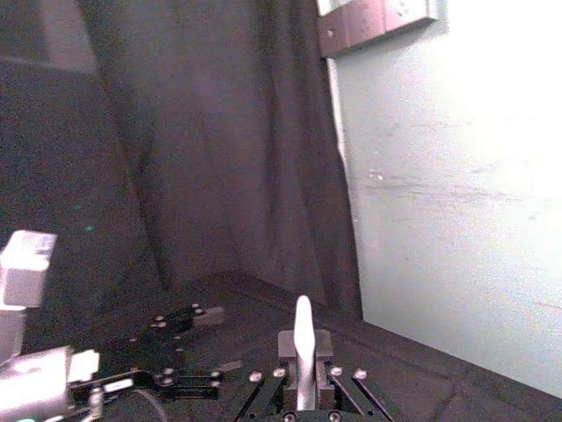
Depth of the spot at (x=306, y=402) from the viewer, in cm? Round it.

14 cm.

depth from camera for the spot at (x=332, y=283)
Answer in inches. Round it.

The spot at (x=332, y=283) sits about 36 in away.

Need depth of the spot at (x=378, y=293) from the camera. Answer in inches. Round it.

The spot at (x=378, y=293) sits about 36 in away.

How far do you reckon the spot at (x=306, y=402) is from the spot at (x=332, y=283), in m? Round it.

0.80 m

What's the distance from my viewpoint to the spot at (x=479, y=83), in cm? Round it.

About 61 cm from the camera.

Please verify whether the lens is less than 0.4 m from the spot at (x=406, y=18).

No.

